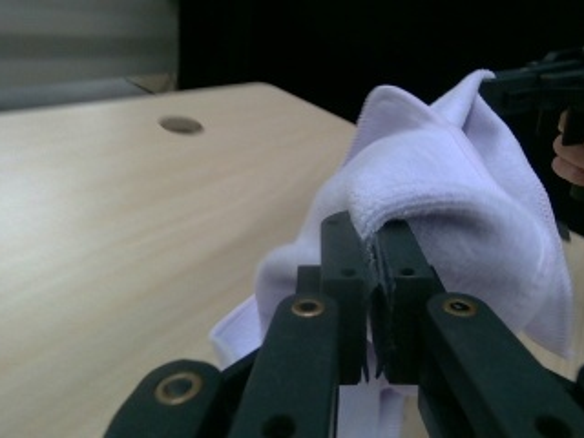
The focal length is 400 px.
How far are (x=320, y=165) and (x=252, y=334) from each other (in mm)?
271

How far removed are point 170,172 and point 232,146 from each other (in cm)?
9.8

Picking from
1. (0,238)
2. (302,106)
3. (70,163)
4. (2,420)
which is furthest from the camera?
(302,106)

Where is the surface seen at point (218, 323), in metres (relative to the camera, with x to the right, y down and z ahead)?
(-0.046, 0.067, 0.255)

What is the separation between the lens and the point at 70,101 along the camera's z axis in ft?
5.10

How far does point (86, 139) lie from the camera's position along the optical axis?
0.41m

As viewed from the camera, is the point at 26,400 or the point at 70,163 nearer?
the point at 26,400

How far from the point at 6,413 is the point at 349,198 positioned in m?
0.19

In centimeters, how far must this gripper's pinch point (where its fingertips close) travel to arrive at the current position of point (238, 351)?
15.6

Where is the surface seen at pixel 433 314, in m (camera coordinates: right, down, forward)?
(0.025, 0.017, 0.067)

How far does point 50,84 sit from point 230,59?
2.213 feet

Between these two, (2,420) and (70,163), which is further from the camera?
(70,163)

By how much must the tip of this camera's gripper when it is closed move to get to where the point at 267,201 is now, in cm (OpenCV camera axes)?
(-4.2, -2.4, 27.5)

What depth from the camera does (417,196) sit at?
0.344 ft

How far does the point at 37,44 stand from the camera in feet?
4.47

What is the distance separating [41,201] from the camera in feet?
1.04

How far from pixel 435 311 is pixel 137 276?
246 mm

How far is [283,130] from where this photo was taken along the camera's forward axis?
54.3cm

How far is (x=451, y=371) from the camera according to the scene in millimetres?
59

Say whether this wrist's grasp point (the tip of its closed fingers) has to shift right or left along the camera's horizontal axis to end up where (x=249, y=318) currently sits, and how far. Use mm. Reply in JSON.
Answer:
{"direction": "left", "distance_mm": 46}

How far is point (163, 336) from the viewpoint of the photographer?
243mm

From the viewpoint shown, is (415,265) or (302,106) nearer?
(415,265)

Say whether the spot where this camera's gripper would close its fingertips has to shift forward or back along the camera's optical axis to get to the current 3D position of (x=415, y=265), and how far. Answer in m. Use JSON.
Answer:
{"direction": "back", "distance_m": 0.033}

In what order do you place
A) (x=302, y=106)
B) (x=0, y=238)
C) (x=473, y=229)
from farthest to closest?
(x=302, y=106) → (x=0, y=238) → (x=473, y=229)

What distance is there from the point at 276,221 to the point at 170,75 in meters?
1.69

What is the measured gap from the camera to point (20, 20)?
4.244 feet

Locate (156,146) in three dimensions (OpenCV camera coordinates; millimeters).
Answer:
(-141, -75, 426)
